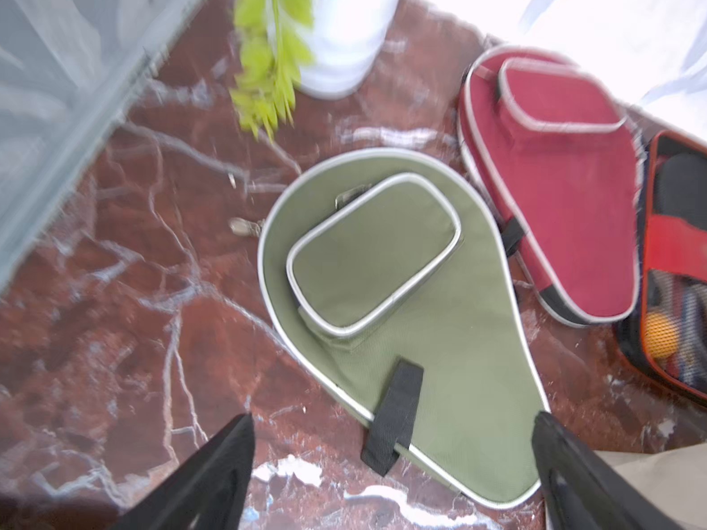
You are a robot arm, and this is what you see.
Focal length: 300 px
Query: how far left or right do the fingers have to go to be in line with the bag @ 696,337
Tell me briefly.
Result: For the bag @ 696,337: 0.292 metres to the right.
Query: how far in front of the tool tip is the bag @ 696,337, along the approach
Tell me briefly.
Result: 0.163 metres or so.
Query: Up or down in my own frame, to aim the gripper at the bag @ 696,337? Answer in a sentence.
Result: In the gripper's frame, pointing straight at the bag @ 696,337 requires the gripper to move down.
